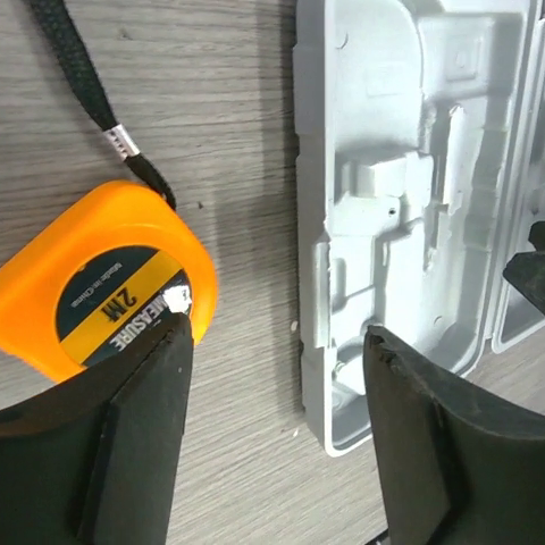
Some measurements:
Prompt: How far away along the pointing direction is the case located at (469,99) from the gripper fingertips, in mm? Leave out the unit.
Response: 123

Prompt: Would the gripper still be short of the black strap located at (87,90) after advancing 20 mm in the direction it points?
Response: yes

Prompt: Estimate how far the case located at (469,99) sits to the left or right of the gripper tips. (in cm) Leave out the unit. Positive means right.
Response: 8.7

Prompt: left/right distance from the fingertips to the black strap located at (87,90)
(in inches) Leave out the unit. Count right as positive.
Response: -1.9

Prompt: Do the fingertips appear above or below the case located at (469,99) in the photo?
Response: below

